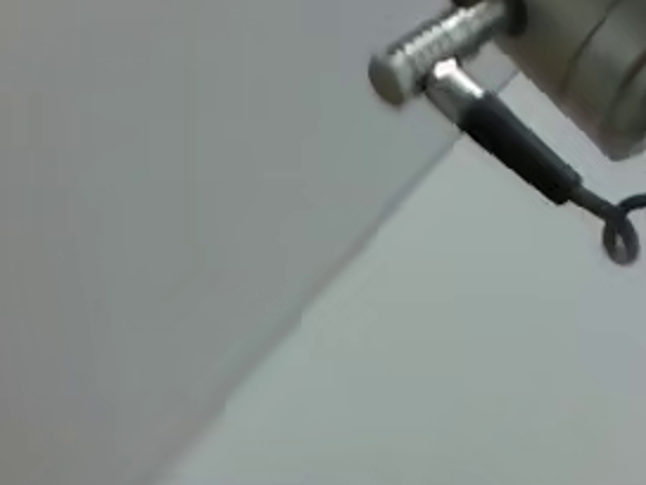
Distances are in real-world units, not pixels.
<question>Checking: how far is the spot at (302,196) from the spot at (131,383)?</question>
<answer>0.144 m</answer>
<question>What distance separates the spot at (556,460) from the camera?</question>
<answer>0.686 m</answer>
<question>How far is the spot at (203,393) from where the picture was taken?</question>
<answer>0.808 m</answer>
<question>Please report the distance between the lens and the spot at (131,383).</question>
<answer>0.779 m</answer>
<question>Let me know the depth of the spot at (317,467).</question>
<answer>0.760 m</answer>
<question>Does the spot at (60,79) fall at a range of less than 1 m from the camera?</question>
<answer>yes</answer>
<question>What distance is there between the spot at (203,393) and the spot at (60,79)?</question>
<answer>0.199 m</answer>
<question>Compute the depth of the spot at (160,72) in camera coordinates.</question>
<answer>0.746 m</answer>
